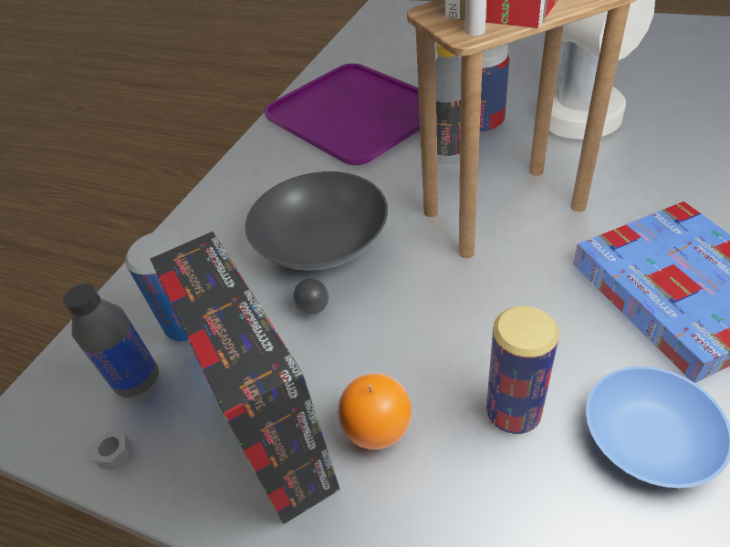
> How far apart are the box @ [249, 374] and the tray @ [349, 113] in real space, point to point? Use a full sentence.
The box @ [249, 374] and the tray @ [349, 113] sit about 0.681 m from each other.
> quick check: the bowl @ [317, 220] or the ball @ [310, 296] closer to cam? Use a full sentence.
Between the bowl @ [317, 220] and the ball @ [310, 296], the one closer to the camera is the ball.
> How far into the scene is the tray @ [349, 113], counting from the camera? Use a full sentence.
The tray @ [349, 113] appears at a camera distance of 0.990 m.
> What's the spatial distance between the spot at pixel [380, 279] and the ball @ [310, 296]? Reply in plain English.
Straight-line distance, the spot at pixel [380, 279] to the ball @ [310, 296]: 0.101 m.
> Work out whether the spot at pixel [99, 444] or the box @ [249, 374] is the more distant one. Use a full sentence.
Given the spot at pixel [99, 444] and the box @ [249, 374], the farther one from the lens is the spot at pixel [99, 444].
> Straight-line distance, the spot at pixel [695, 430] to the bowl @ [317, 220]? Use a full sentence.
The real-world distance between the spot at pixel [695, 430] and the bowl @ [317, 220] is approximately 0.507 m.
